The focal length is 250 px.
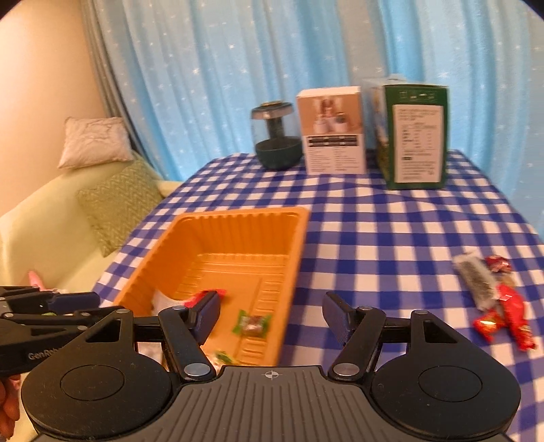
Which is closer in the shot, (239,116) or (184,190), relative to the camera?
(184,190)

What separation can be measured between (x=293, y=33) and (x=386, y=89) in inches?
19.26

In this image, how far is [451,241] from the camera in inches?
12.23

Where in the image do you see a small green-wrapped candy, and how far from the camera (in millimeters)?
(253, 322), 269 millimeters

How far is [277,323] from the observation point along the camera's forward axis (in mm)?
210

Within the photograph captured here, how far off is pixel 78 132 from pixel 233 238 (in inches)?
53.48

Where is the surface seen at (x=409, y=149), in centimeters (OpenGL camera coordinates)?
(24.9, 15.6, -39.2)

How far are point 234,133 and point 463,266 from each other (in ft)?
3.198

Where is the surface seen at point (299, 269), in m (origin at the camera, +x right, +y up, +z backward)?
(0.038, -0.045, -0.344)

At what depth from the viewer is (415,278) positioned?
0.284 meters

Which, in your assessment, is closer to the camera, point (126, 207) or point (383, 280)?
point (383, 280)

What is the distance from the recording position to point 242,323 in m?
0.272

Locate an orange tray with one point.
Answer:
[292, 238]

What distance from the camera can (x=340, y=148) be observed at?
0.511 metres

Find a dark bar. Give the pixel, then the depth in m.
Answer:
(476, 282), 0.231 m

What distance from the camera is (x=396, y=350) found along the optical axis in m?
0.207

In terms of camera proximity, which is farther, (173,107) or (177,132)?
(177,132)

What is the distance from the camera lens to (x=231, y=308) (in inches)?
12.32

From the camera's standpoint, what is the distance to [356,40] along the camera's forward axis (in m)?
0.496

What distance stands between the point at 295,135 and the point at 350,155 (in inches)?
6.40
